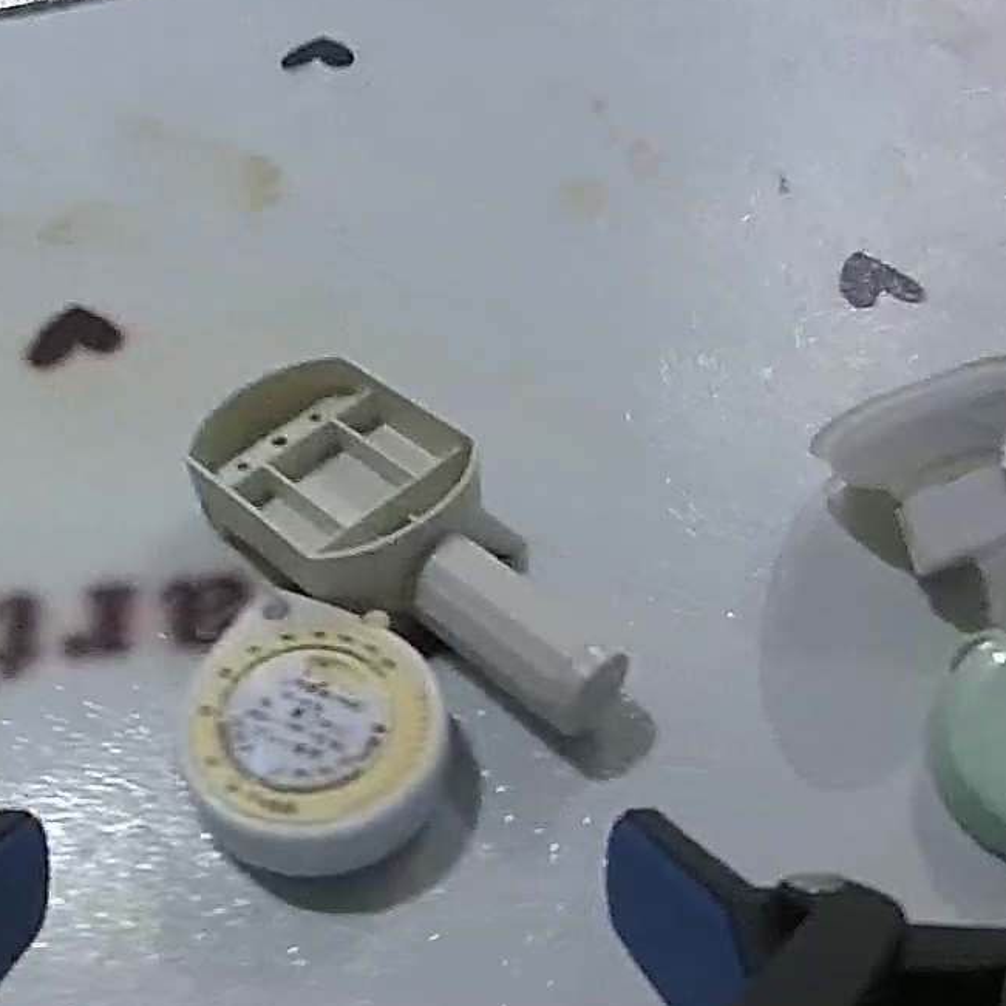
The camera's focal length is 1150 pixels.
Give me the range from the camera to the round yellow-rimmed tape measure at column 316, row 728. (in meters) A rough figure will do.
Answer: 0.21 m
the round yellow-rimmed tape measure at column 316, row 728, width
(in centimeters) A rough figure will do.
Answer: 5 cm
